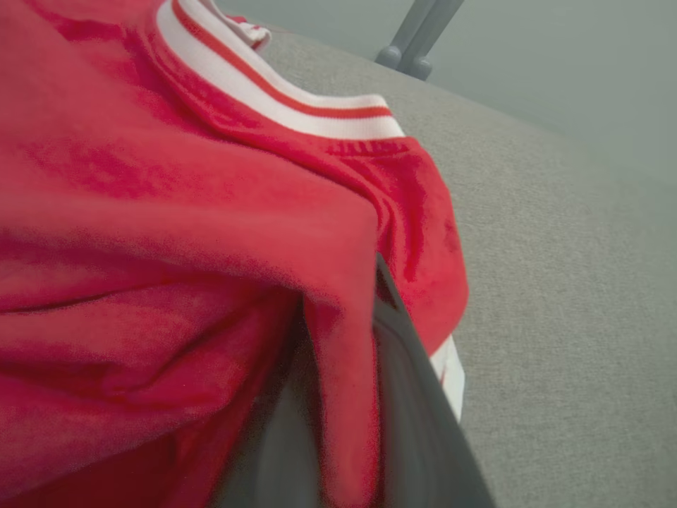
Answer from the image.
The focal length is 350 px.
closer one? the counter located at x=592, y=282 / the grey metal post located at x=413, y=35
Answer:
The counter
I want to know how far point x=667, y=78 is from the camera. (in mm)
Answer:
612 millimetres
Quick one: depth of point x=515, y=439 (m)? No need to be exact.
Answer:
0.17 metres
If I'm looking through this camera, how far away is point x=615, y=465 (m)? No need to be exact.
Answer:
0.19 metres
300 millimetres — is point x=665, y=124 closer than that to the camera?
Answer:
No
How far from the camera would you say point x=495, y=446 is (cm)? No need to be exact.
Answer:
17 centimetres
